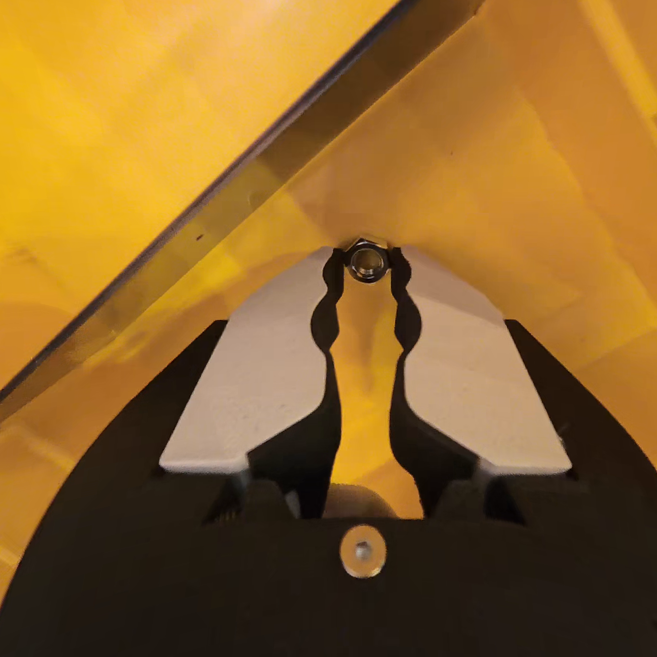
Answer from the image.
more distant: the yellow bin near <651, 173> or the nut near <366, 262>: nut
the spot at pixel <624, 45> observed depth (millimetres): 61
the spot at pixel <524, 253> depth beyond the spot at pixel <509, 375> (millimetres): 55
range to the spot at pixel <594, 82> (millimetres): 76
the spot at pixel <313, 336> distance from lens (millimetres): 95
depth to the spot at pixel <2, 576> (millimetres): 124
